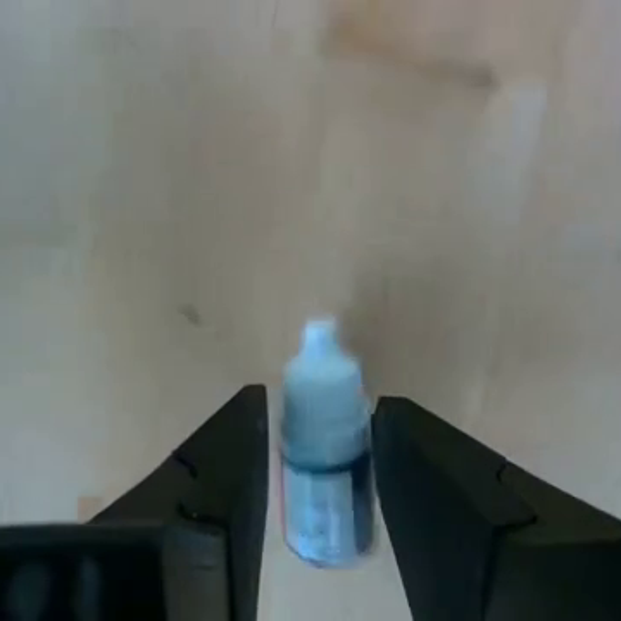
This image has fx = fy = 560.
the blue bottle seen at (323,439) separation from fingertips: 1.0 cm
